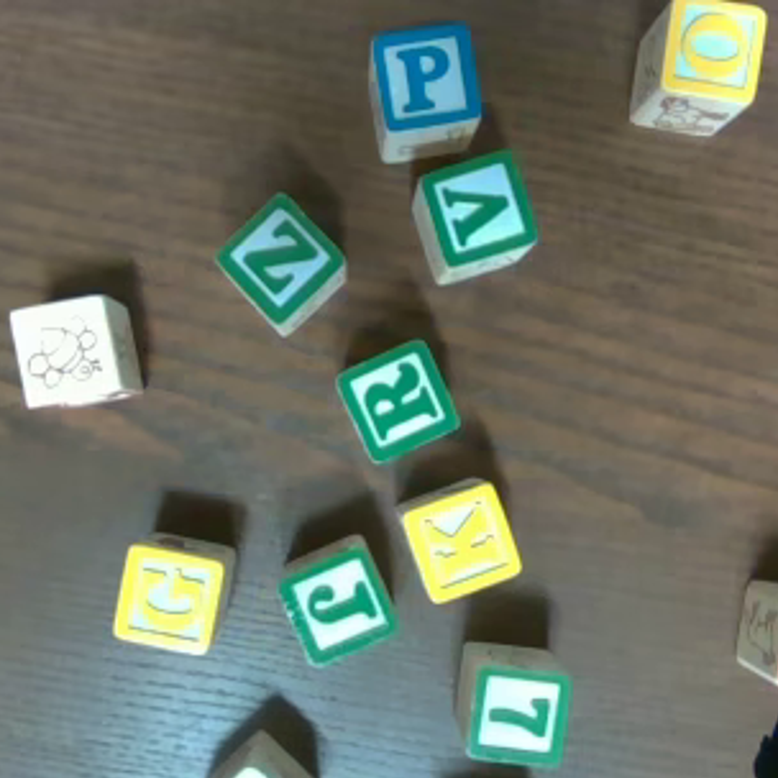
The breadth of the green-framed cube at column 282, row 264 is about 3.3 centimetres.
